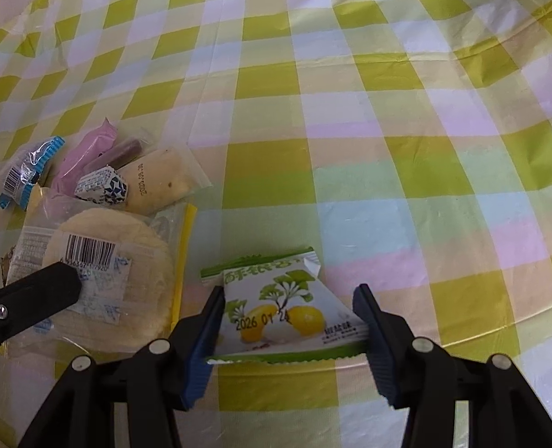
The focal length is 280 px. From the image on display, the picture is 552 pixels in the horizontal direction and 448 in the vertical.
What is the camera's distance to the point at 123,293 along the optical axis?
10.4 cm

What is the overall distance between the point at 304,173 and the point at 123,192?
113mm

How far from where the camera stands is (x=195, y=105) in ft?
0.724

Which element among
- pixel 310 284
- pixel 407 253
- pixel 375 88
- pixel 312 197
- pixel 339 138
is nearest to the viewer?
pixel 310 284

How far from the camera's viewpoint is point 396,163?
0.174 metres

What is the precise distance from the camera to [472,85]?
19.4 cm

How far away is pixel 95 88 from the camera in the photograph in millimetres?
266

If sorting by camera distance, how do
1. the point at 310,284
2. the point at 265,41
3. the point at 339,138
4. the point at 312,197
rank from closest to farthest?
the point at 310,284 → the point at 312,197 → the point at 339,138 → the point at 265,41

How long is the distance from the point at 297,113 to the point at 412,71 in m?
0.125

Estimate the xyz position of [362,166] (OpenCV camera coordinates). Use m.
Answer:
(0.056, -0.038, 0.175)

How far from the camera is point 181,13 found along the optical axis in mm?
290

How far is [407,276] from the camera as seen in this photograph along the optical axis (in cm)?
13.6

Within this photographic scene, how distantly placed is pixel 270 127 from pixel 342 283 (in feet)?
0.403

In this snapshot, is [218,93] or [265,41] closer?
[218,93]

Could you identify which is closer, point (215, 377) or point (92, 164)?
point (215, 377)

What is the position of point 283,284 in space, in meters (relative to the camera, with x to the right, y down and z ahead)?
(0.003, 0.022, 0.100)

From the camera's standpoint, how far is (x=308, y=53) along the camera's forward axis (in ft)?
0.797

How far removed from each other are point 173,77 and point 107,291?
236 mm

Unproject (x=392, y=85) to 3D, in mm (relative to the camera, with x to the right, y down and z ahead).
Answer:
(101, -122, 210)

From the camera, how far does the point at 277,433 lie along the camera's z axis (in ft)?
0.339

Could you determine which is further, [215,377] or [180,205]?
[180,205]

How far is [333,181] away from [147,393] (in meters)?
0.149

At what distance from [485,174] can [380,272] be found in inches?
4.69
